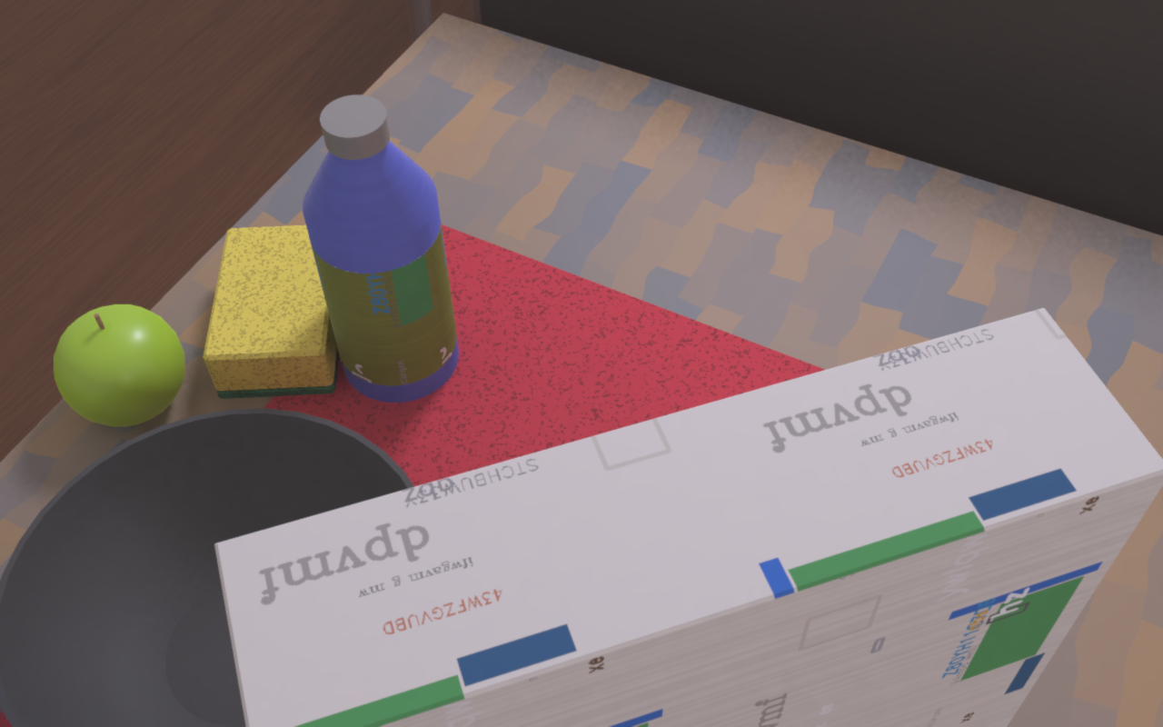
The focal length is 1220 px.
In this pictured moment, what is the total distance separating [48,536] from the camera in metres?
0.549

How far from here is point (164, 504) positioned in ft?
1.931

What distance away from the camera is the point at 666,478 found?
29.1 cm

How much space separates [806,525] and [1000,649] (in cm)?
10.4

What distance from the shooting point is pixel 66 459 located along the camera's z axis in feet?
2.113

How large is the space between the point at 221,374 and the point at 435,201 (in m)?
0.159

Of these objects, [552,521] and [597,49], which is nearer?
[552,521]

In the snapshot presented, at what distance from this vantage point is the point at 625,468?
0.293 meters

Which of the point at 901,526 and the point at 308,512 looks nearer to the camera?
the point at 901,526

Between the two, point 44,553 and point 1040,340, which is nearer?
point 1040,340

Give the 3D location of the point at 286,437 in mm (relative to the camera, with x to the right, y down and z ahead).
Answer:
(-142, 36, 588)

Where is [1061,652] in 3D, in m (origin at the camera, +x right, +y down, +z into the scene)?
(0.224, 0.135, 0.568)

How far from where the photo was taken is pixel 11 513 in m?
0.623

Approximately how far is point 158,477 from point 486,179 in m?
0.295

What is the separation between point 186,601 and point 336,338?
15.4 centimetres

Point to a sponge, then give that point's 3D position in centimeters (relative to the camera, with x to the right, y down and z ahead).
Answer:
(270,318), at (-16.7, -2.4, 65.6)

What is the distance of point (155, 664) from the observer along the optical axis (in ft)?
1.848

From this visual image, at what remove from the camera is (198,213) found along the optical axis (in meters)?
1.664
